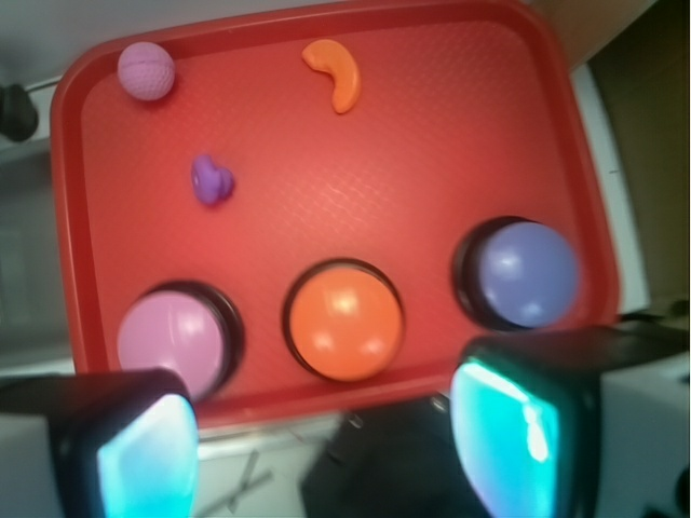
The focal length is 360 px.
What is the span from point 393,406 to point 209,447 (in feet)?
0.451

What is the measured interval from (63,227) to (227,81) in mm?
164

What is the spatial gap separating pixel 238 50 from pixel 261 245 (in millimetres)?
158

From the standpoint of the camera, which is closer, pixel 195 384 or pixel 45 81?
pixel 195 384

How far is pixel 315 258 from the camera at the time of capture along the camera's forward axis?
0.868 ft

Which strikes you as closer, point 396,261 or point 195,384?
point 195,384

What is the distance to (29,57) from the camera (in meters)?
0.255

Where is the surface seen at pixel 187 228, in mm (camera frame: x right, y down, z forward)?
(-105, -27, 264)

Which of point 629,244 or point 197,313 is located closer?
point 197,313

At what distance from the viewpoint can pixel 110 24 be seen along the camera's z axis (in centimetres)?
24.9

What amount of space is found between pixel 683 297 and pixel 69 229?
47.4 cm

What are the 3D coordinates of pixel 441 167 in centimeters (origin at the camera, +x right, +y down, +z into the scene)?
(8.7, -7.4, 27.2)

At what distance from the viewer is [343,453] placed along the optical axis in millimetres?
238

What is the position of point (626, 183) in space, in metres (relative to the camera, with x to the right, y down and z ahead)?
(0.256, -0.069, 0.285)

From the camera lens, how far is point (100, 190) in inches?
10.40

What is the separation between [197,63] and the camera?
0.273 metres

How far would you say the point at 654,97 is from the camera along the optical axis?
0.806ft

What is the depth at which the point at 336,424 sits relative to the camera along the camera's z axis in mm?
253

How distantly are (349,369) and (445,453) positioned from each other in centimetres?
7.8

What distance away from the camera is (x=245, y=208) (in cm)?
26.6

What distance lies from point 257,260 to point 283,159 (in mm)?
79
